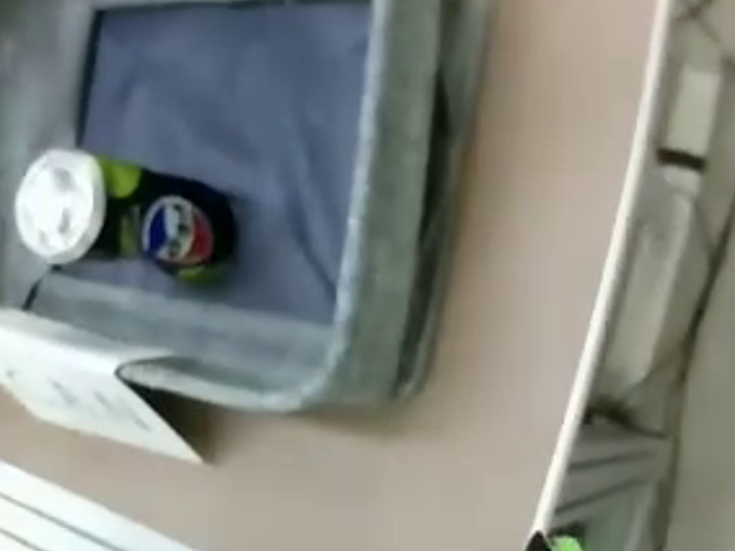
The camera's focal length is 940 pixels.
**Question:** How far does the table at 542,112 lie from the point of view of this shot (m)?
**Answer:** 0.433 m

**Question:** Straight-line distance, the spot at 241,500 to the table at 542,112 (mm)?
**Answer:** 246 mm

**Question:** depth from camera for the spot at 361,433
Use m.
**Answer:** 0.453 m

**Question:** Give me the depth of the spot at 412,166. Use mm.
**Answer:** 386 mm

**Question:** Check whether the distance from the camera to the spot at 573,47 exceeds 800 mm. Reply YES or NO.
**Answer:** NO

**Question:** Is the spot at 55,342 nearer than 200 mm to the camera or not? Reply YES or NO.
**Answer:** NO

